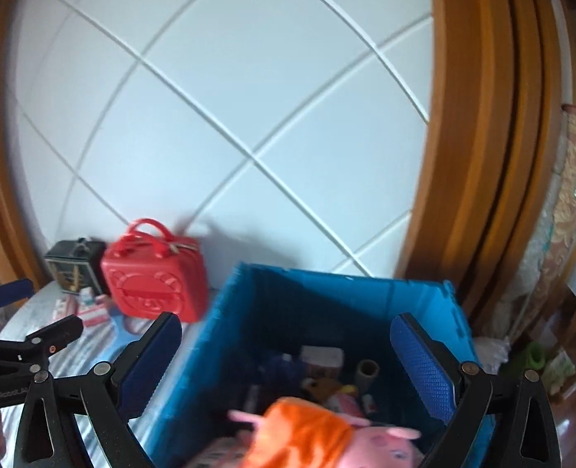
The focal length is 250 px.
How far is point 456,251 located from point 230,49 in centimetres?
78.1

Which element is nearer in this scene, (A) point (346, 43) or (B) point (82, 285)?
(A) point (346, 43)

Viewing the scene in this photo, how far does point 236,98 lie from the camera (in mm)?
542

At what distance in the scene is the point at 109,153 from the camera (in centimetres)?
58.5

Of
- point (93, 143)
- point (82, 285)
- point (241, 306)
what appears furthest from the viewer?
point (82, 285)

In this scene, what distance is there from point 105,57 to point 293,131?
1.957 ft

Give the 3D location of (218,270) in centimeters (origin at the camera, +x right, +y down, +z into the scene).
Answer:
(-22.1, 11.6, 78.0)

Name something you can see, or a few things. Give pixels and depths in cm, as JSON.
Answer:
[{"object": "blue plastic crate", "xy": [332, 291], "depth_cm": 45.8}, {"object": "black box", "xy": [72, 267], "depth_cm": 63.6}, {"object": "orange dress", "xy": [316, 449], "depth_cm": 17.6}, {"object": "red mini suitcase", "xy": [155, 283], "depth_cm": 58.5}]

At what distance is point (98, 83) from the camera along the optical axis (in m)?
0.477

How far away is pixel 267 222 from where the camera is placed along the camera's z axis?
70.3cm

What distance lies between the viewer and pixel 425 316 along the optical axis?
437 millimetres

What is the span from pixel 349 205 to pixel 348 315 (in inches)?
12.63

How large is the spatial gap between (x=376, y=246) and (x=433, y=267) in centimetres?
19.2

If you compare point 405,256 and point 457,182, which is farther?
point 405,256

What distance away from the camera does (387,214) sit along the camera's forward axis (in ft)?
2.279

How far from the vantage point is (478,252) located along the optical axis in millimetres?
616

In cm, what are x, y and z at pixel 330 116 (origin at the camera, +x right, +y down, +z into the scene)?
(10.3, -28.6, 56.8)

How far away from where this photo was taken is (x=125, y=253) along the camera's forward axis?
0.579 metres
